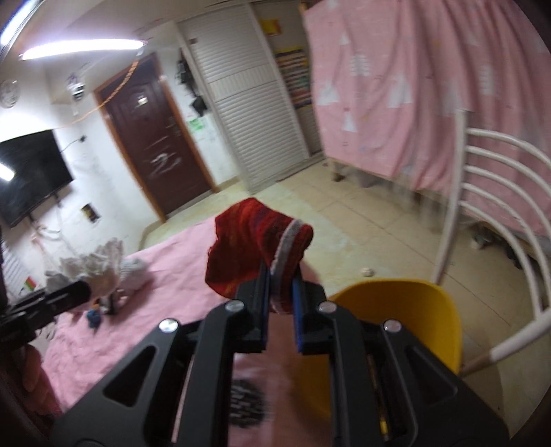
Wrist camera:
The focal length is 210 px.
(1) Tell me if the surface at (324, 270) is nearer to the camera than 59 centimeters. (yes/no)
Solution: no
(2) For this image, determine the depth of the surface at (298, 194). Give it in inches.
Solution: 74.6 inches, roughly.
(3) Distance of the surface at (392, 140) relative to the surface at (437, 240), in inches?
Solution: 25.0 inches or so.
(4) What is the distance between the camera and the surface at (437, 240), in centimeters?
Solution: Looks like 95.9 centimeters.
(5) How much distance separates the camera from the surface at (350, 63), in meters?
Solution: Somewhere near 1.029 meters.
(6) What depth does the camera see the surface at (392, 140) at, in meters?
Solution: 1.040 meters or so.
